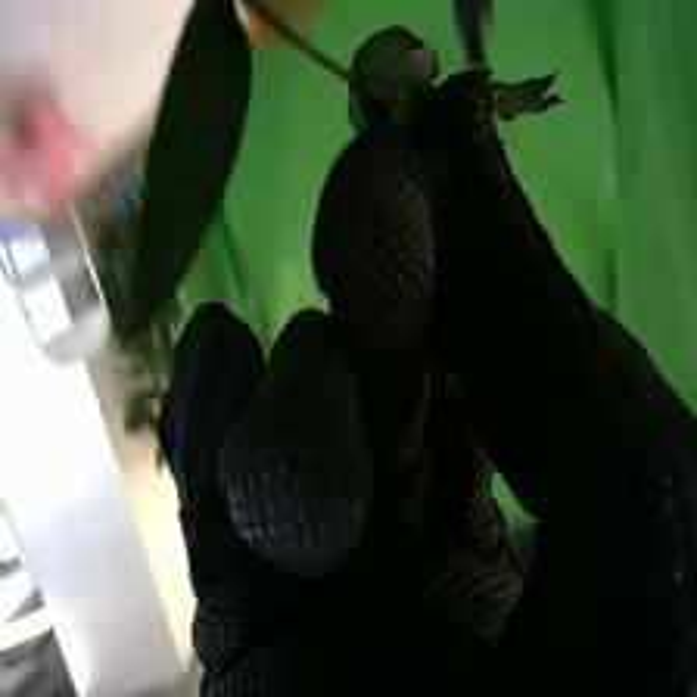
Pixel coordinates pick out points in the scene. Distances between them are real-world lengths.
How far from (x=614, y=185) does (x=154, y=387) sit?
10.733ft

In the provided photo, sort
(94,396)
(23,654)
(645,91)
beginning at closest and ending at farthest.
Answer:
(645,91), (94,396), (23,654)

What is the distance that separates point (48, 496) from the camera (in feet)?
8.925

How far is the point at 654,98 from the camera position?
1076 mm

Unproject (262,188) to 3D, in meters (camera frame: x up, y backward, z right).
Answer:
(0.320, -1.266, -0.320)

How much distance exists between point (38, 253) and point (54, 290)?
16.6 cm

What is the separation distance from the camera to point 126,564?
277.0 centimetres

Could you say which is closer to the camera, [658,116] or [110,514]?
[658,116]

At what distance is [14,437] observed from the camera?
8.715 ft

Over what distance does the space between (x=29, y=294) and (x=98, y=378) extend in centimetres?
51.9

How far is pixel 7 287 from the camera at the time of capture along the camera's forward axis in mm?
2447

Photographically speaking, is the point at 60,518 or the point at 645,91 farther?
the point at 60,518

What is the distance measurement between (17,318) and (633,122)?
3.596 m

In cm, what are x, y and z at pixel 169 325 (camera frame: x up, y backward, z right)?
(9.7, -293.2, -152.7)

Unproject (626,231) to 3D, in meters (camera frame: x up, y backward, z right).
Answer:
(0.213, -1.156, 0.914)

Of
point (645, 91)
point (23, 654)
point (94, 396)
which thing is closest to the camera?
point (645, 91)

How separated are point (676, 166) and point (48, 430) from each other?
12.228 feet

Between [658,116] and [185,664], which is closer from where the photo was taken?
[658,116]

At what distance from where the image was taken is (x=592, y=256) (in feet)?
3.845

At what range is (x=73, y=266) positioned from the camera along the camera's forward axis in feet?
8.050

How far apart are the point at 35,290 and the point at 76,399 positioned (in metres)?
0.496

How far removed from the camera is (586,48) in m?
1.063

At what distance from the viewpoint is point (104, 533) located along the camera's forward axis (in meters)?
2.742
